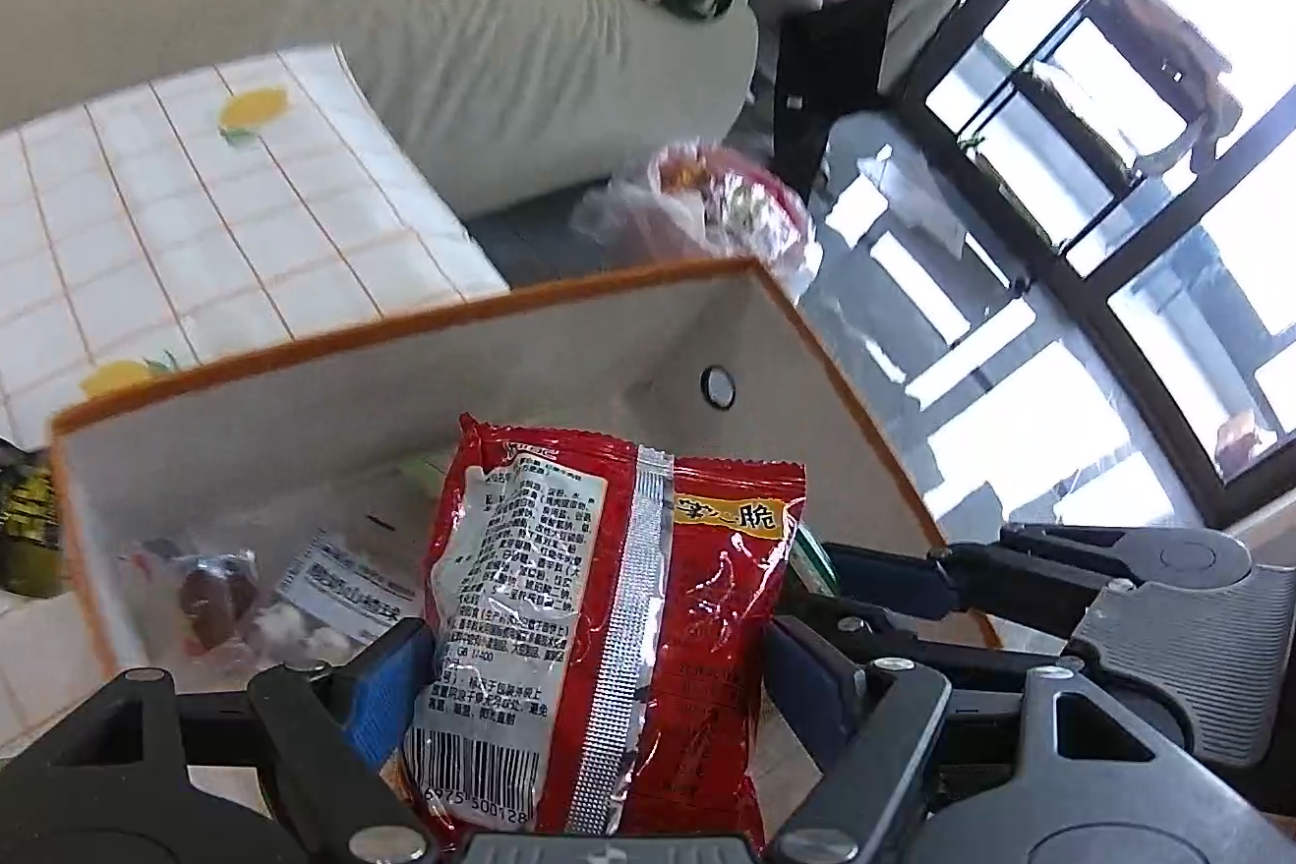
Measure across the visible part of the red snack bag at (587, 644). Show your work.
Real size ≈ 6.2 cm
Endpoints: (433, 625), (758, 665)
Apparent size = sqrt((758 - 433)^2 + (665 - 625)^2) = 327 px
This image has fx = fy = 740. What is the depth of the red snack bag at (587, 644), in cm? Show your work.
Distance = focal length * real size / apparent size = 740 * 6.2 / 327 = 14.0 cm
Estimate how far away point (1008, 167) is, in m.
1.683
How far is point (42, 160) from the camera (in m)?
0.320
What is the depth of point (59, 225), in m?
0.309
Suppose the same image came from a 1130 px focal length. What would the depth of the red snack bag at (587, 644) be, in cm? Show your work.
Distance = focal length * real size / apparent size = 1130 * 6.2 / 327 = 21.4 cm
